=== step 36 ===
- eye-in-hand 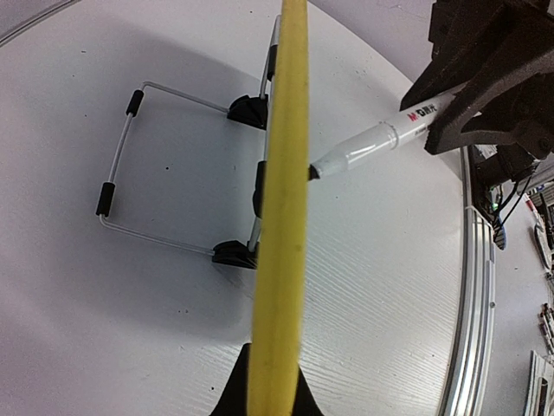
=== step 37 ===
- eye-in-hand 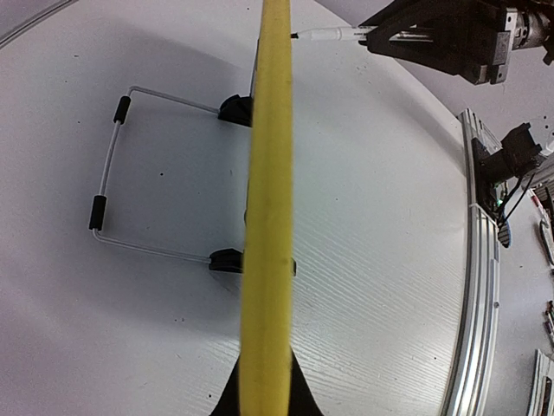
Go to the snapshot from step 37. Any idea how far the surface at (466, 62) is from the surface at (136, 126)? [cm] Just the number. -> 29.3
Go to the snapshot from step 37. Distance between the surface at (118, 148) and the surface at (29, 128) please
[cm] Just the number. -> 9.9
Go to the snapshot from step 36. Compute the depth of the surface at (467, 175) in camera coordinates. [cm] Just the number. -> 50.4
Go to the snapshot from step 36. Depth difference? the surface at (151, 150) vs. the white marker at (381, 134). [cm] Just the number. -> 17.4
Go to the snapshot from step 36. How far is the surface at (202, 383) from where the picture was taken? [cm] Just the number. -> 19.6
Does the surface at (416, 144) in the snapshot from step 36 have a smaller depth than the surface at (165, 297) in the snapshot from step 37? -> No.
